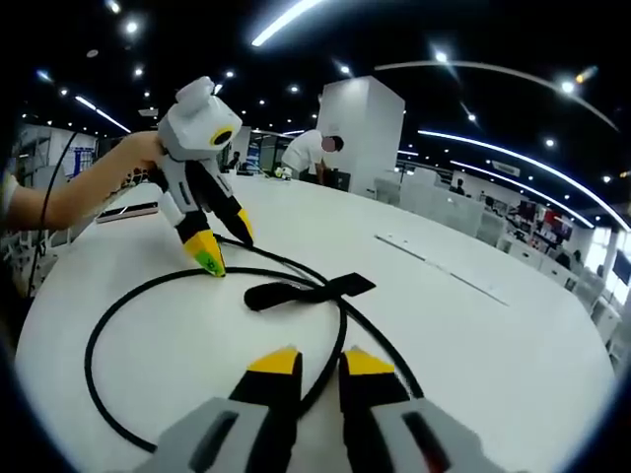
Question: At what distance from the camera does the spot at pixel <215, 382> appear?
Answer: Approximately 9 centimeters

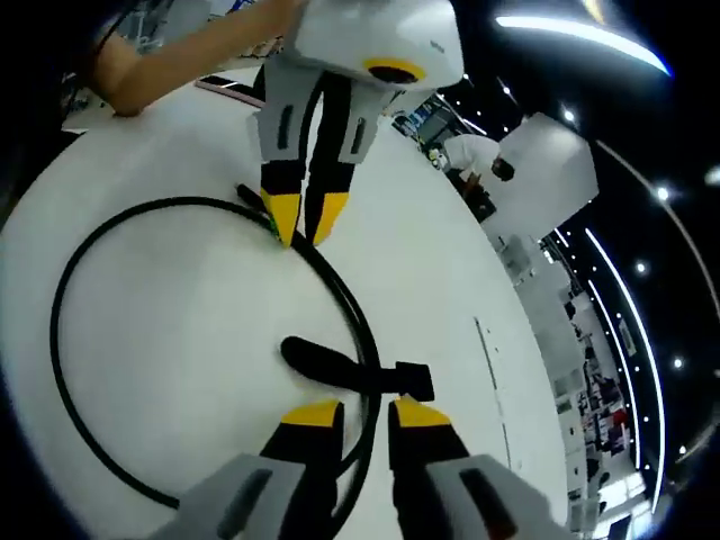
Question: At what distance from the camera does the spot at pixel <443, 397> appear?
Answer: Approximately 20 centimeters

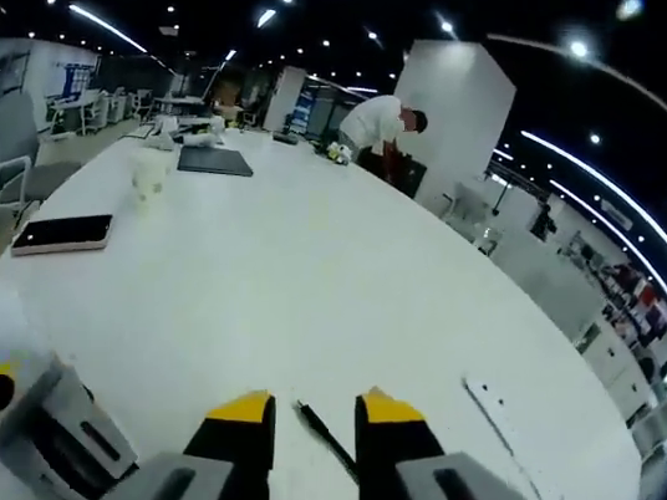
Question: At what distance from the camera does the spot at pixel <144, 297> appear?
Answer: Approximately 21 centimeters

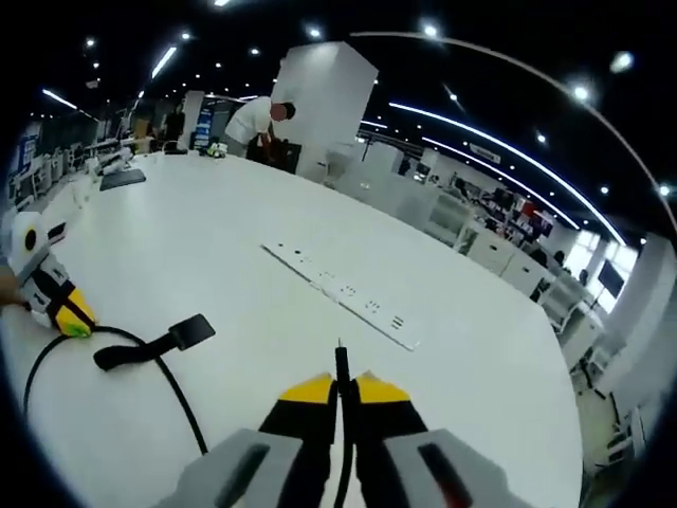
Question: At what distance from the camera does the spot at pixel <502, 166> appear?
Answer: Approximately 408 centimeters

